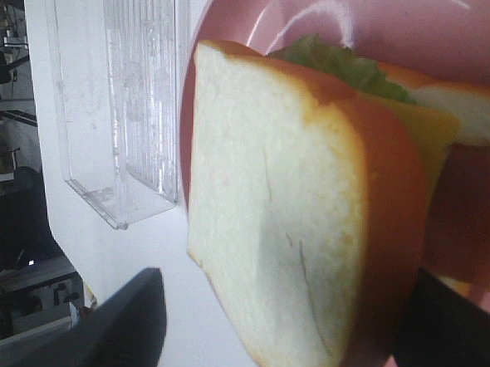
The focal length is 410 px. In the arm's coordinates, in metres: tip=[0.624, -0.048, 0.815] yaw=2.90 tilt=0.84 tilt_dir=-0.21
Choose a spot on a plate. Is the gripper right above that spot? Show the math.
Plate: pixel (466, 41)
Spot straight below the gripper: (270, 289)
Gap right in the picture ≈ 0.009 m
Gap up in the picture ≈ 0.067 m
Picture right, in the arm's axes = (cos(yaw), sin(yaw)) = (cos(2.90), sin(2.90)) = (-0.971, 0.239)
Picture up, in the arm's axes = (-sin(yaw), cos(yaw)) = (-0.239, -0.971)
Move = gap right × picture right + gap up × picture up = 0.009 × (-0.971, 0.239) + 0.067 × (-0.239, -0.971) = (-0.025, -0.063) m
Goal = tip + move = (0.624, -0.048) + (-0.025, -0.063) = (0.599, -0.111) m
Distance to move = √((-0.025)² + (-0.063)²) = 0.068 m
Lined up (within 0.02 m)? 0.068 ≥ 0.02, so no
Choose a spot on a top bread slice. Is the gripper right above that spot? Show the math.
Top bread slice: pixel (307, 201)
Spot straight below the gripper: (270, 289)
Gap right in the picture ≈ 0.012 m
Gap up in the picture ≈ 0.033 m
Picture right, in the arm's axes = (cos(yaw), sin(yaw)) = (cos(2.90), sin(2.90)) = (-0.971, 0.239)
Picture up, in the arm's axes = (-sin(yaw), cos(yaw)) = (-0.239, -0.971)
Move = gap right × picture right + gap up × picture up = 0.012 × (-0.971, 0.239) + 0.033 × (-0.239, -0.971) = (-0.020, -0.029) m
Goal = tip + move = (0.624, -0.048) + (-0.020, -0.029) = (0.604, -0.077) m
Distance to move = √((-0.020)² + (-0.029)²) = 0.035 m
Lined up (within 0.02 m)? 0.035 ≥ 0.02, so no
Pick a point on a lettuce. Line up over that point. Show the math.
Lettuce: pixel (360, 72)
Spot straight below the gripper: (270, 289)
Gap right in the picture ≈ -0.017 m (measured in the arm's xy plane; from this camera angle, the point appears right of the landing spot)
Gap up in the picture ≈ 0.056 m
Picture right, in the arm's axes = (cos(yaw), sin(yaw)) = (cos(2.90), sin(2.90)) = (-0.971, 0.239)
Picture up, in the arm's axes = (-sin(yaw), cos(yaw)) = (-0.239, -0.971)
Move = gap right × picture right + gap up × picture up = -0.017 × (-0.971, 0.239) + 0.056 × (-0.239, -0.971) = (0.003, -0.058) m
Goal = tip + move = (0.624, -0.048) + (0.003, -0.058) = (0.627, -0.106) m
Distance to move = √(0.003² + (-0.058)²) = 0.058 m
Lined up before moving (within 0.02 m)? 0.058 ≥ 0.02, so no
